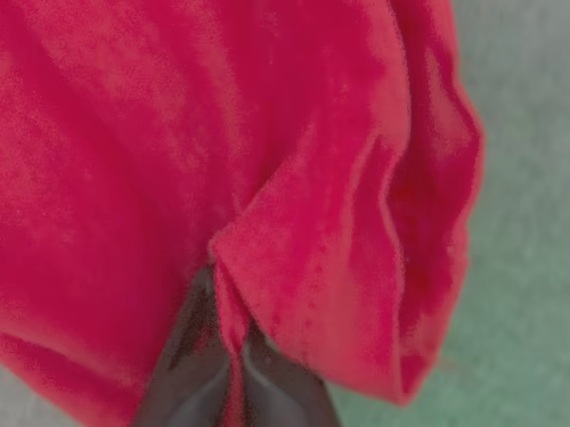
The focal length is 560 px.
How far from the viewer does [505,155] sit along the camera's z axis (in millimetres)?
97

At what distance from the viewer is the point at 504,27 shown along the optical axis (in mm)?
92

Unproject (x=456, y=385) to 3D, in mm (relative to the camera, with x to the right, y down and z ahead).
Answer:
(30, 30, 105)

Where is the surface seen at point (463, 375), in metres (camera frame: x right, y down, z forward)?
(0.031, 0.028, 0.105)

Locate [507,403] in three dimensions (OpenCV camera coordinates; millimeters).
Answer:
(39, 34, 107)

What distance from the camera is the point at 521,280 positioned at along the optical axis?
0.333 ft

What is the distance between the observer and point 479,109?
0.311 feet

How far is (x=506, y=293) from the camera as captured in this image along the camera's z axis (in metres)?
0.102

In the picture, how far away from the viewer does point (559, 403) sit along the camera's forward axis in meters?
0.107

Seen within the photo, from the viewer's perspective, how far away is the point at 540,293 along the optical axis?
10.2 cm

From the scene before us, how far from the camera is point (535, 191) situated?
0.098m

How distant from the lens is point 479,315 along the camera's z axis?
0.102 meters
